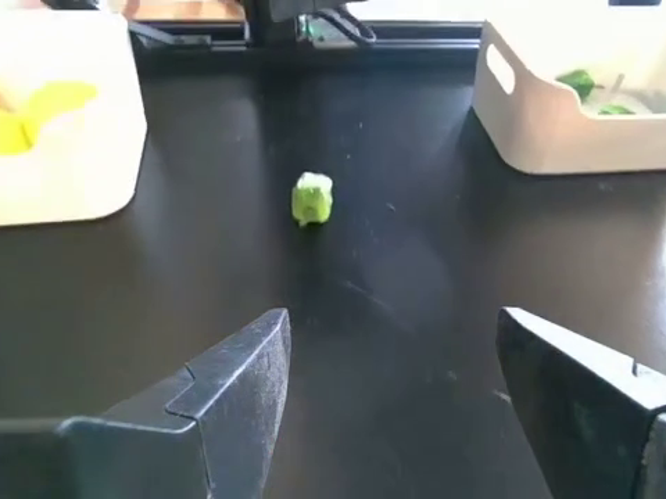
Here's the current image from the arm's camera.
Q: Can you tell how far the surface at (200, 395) is from the camera?
A: 6.5 cm.
Q: Can you tell if the surface at (522, 234) is more than 14 cm away from the camera? Return a boolean.
A: True
Q: closest to cam between the surface at (287, 434) and the surface at (512, 320)?
A: The surface at (512, 320).
Q: Tell me the distance from the camera to the surface at (457, 190).
A: 33.5 cm.
Q: How far is the surface at (534, 100) from where the picture was taken?
A: 30.6 cm.
Q: For this image, determine the depth of the surface at (343, 232).
A: 30.3 cm.
Q: Between the surface at (534, 100) and the surface at (512, 320), what's the distance?
A: 26.3 cm.
